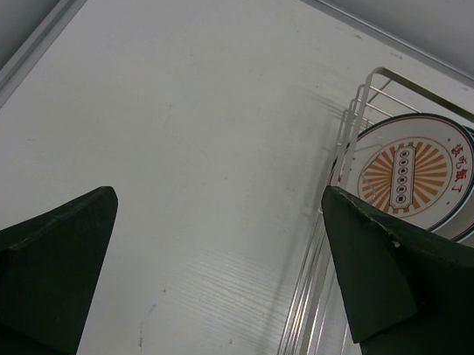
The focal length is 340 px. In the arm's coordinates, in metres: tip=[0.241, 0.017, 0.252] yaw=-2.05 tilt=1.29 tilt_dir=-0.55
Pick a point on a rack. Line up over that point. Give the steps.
Rack: at (317, 319)
Spot straight below the gripper: (168, 258)
Offset right in the image ~ 0.178 m
Offset up in the image ~ -0.065 m
Image right, in the arm's axes = (cos(yaw), sin(yaw)) = (cos(-2.05), sin(-2.05)) = (-0.461, -0.887)
Image up, in the arm's axes = (-sin(yaw), cos(yaw)) = (0.887, -0.461)
Move = offset right * image right + offset up * image up = 0.178 * (-0.461, -0.887) + (-0.065) * (0.887, -0.461) = (-0.140, -0.128) m
Target = tip + move = (0.241, 0.017) + (-0.140, -0.128) = (0.101, -0.111) m
Distance to move = sqrt((-0.140)**2 + (-0.128)**2) = 0.190 m
Already lined up (within 0.02 m)? 0.190 >= 0.02, so no
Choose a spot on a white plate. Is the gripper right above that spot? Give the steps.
White plate: at (423, 190)
Spot straight below the gripper: (168, 258)
Offset right in the image ~ 0.257 m
Offset up in the image ~ 0.065 m
Image right, in the arm's axes = (cos(yaw), sin(yaw)) = (cos(-2.05), sin(-2.05)) = (-0.461, -0.887)
Image up, in the arm's axes = (-sin(yaw), cos(yaw)) = (0.887, -0.461)
Move = offset right * image right + offset up * image up = 0.257 * (-0.461, -0.887) + 0.065 * (0.887, -0.461) = (-0.061, -0.258) m
Target = tip + move = (0.241, 0.017) + (-0.061, -0.258) = (0.180, -0.241) m
Distance to move = sqrt((-0.061)**2 + (-0.258)**2) = 0.265 m
Lined up (within 0.02 m)? 0.265 >= 0.02, so no
